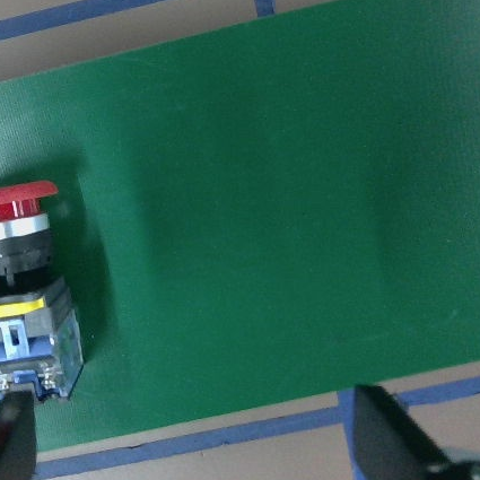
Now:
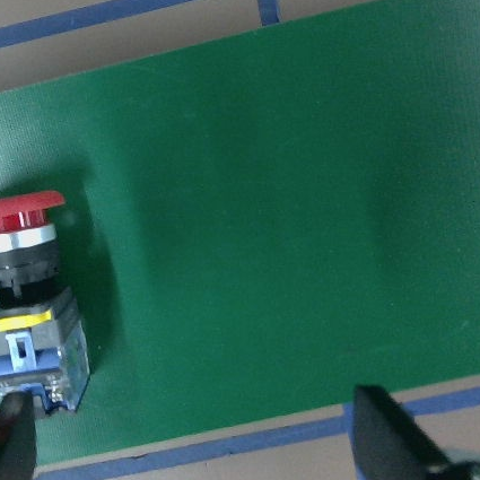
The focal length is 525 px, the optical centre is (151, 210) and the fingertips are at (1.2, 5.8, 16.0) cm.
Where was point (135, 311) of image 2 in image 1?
[128, 301]
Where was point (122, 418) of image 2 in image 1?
[115, 406]
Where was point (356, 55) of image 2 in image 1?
[349, 46]
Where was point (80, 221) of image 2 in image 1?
[74, 212]
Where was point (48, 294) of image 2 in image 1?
[40, 283]
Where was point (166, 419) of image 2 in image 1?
[160, 407]
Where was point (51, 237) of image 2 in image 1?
[44, 227]
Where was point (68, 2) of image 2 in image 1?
out of view
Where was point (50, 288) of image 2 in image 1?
[43, 277]
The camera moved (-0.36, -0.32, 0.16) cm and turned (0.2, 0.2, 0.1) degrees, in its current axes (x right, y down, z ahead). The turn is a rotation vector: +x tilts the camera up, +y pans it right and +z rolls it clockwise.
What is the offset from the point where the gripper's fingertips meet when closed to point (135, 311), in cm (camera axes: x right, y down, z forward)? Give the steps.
In image 1: (128, 301)
Lens distortion: small
Without the rotation = (128, 301) rotated by (-0.2, -0.2, -0.1) degrees = (126, 303)
Disparity in x = 126 - 135 = -9 px, too small to triangulate
Depth ~ 21.3 cm
Right of the camera = (x - centre x) * depth / focal length = (135 - 151) * 21.3 / 525 = -0.6 cm
Down from the camera = (y - centre y) * depth / focal length = (311 - 210) * 21.3 / 525 = 4.1 cm
Offset = (right, down, depth) - fingertips = (-0.6, 4.1, 21.3) - (1.2, 5.8, 16.0) = (-1.8, -1.7, 5.3) cm
Would closing now pinch that exact spot? no
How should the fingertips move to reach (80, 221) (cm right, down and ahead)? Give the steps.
In image 1: (74, 212)
Lens distortion: small
Without the rotation = (74, 212) rotated by (-0.2, -0.2, -0.1) degrees = (72, 214)
Disparity in x = 72 - 80 = -8 px, too small to triangulate
Depth ~ 21.2 cm
Right of the camera = (x - centre x) * depth / focal length = (80 - 151) * 21.2 / 525 = -2.9 cm
Down from the camera = (y - centre y) * depth / focal length = (221 - 210) * 21.2 / 525 = 0.4 cm
Offset = (right, down, depth) - fingertips = (-2.9, 0.4, 21.2) - (1.2, 5.8, 16.0) = (-4.1, -5.4, 5.2) cm
Would closing now pinch that exact spot? no
